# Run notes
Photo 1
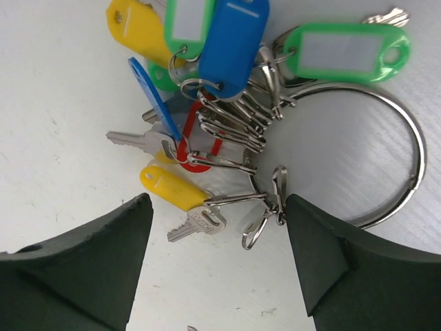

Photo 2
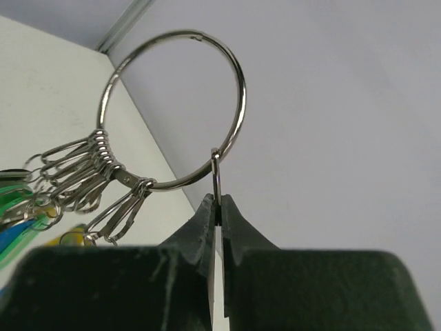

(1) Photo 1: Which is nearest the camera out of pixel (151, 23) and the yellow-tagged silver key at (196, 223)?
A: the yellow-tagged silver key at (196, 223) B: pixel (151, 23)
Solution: B
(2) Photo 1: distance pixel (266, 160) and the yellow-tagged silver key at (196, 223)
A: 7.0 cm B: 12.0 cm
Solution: A
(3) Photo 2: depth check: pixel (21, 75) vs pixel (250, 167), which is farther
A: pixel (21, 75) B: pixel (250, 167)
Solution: B
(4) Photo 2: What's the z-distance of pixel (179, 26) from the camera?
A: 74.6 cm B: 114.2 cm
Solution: A
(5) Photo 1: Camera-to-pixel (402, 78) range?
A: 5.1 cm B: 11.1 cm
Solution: B
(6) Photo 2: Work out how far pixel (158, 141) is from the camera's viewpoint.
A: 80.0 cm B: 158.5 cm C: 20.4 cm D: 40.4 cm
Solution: A
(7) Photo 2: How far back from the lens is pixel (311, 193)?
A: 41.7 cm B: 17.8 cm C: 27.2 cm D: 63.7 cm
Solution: D
